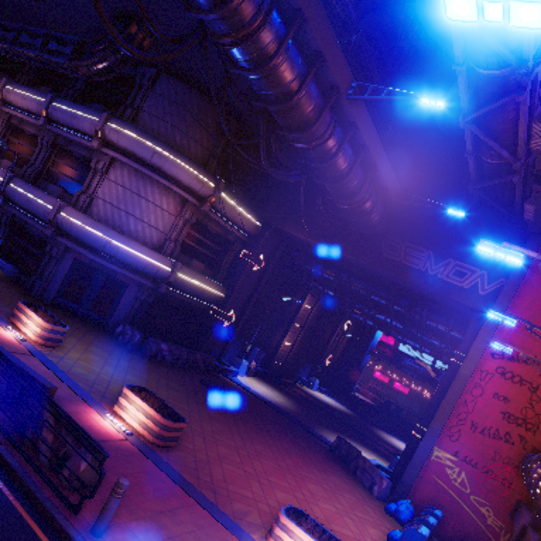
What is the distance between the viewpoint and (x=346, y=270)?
27530 mm

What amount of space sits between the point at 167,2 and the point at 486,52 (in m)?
10.9

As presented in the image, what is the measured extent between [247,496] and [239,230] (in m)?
16.8

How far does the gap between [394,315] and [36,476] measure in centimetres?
2160

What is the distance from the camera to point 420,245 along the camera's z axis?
73.9ft

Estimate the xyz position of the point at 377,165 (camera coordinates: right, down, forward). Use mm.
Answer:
(4553, -4295, 19408)

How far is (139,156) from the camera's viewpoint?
2168cm

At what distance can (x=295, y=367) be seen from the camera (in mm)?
38675

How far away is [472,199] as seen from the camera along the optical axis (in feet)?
73.2

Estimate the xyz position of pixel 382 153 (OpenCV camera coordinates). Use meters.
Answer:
(4.69, -4.78, 19.26)

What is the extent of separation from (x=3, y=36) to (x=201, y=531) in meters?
25.7

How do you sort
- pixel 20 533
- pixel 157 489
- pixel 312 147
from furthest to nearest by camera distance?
pixel 312 147, pixel 157 489, pixel 20 533

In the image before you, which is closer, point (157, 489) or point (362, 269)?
point (157, 489)

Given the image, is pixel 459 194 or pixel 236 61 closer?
pixel 236 61

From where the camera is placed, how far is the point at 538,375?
1673cm

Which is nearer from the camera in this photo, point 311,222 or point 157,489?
point 157,489

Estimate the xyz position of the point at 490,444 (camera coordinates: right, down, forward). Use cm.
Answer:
(857, 677, 1668)

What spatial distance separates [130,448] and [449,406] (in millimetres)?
12552

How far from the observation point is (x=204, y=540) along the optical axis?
9.05 meters

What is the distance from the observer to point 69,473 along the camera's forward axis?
861cm

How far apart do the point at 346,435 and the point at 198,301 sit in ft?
40.8

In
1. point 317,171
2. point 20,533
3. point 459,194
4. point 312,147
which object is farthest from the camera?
point 459,194

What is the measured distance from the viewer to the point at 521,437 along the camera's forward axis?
53.5 ft
